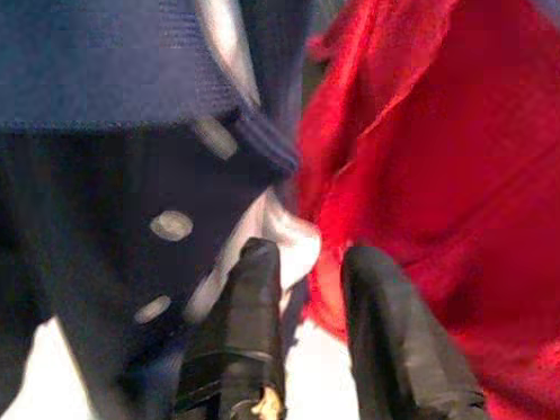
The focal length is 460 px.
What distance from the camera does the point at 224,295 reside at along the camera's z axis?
0.079 m

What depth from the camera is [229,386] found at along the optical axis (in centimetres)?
6.3

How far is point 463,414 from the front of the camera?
6.1cm

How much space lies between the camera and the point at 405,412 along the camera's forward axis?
6.4 centimetres

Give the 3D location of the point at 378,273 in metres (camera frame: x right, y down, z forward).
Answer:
(0.018, 0.012, 0.084)

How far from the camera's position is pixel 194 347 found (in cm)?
7.2

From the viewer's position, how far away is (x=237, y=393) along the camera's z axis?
2.44 inches

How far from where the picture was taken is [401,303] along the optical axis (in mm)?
76

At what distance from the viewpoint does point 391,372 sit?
68 mm

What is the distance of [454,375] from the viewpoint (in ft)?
0.215
